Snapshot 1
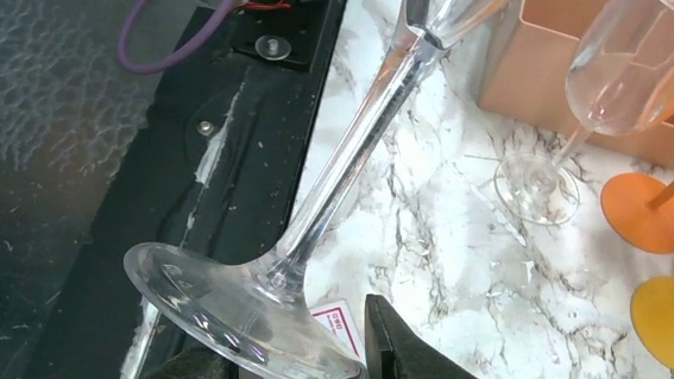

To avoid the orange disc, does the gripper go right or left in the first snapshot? left
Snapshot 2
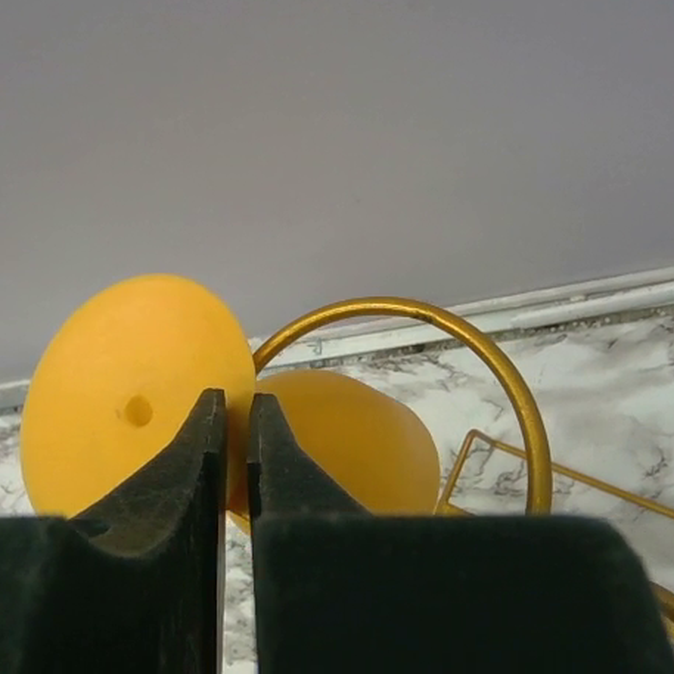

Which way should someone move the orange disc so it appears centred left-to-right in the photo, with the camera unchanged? right
